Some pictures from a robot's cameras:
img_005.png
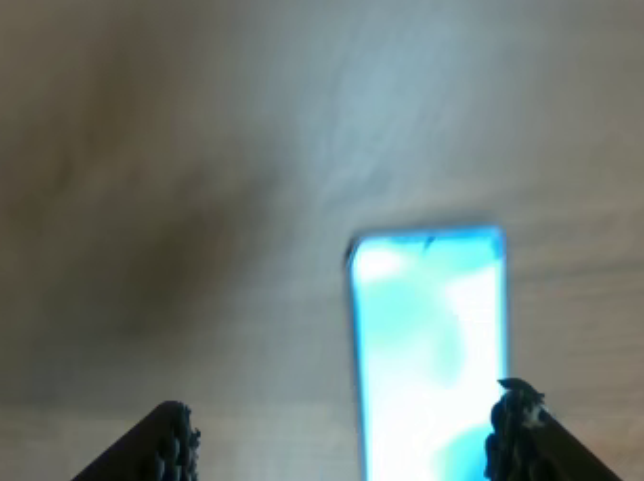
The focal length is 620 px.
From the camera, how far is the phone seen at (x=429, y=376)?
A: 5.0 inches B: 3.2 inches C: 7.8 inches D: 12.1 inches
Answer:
D
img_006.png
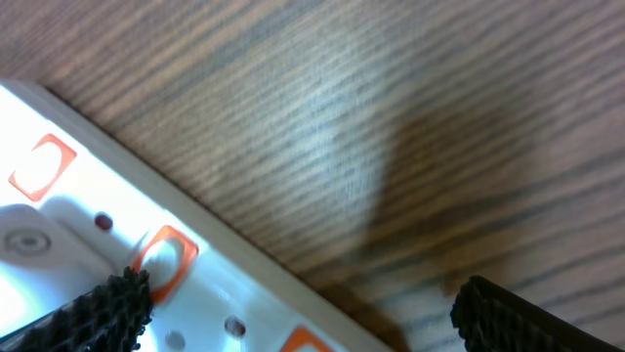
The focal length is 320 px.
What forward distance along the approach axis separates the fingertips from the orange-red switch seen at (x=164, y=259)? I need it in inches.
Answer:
0.3 inches
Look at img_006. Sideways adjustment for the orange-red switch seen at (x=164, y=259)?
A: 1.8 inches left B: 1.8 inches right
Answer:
A
